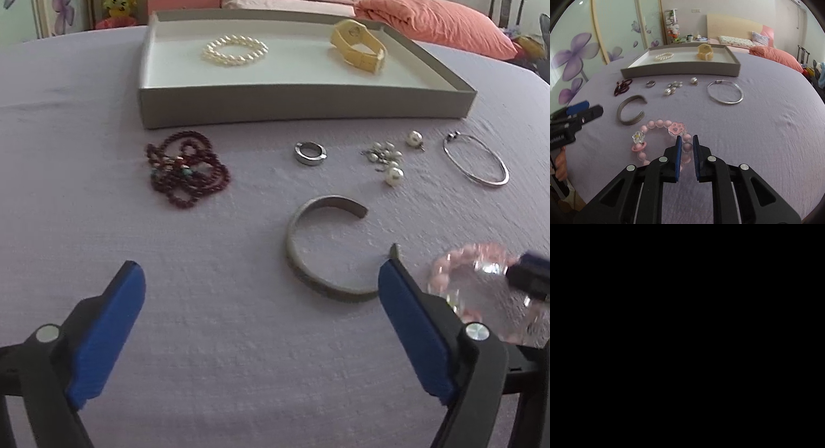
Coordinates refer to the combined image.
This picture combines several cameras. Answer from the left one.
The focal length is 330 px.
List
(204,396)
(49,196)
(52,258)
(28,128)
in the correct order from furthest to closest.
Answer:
(28,128), (49,196), (52,258), (204,396)

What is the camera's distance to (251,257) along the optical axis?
17.6 cm

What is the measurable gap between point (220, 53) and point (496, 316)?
351mm

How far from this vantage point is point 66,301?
141mm

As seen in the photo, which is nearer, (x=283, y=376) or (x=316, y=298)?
(x=283, y=376)

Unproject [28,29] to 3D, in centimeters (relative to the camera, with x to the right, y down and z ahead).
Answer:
(-100.7, -74.9, 89.7)

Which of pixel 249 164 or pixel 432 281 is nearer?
pixel 432 281

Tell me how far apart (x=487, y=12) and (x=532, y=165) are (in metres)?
3.321

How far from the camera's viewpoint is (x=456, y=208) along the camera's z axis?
222mm

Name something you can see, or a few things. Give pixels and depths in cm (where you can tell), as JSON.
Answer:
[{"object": "yellow watch", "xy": [360, 46]}, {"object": "pearl bracelet", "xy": [236, 49]}, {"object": "dark red bead string", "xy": [185, 174]}, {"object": "grey tray", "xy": [296, 104], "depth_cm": 24.5}, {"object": "ring", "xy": [310, 152]}, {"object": "thin silver bangle", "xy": [475, 162]}]

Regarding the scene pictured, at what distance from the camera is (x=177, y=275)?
0.163 metres

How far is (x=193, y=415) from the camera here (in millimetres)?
122

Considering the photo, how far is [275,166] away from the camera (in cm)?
22.3

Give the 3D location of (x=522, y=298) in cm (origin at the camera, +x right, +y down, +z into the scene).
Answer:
(16.3, 5.5, 17.2)

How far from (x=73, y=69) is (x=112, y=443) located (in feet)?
1.136

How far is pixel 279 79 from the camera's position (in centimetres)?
30.1

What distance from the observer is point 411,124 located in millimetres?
285

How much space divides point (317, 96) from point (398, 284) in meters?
0.186
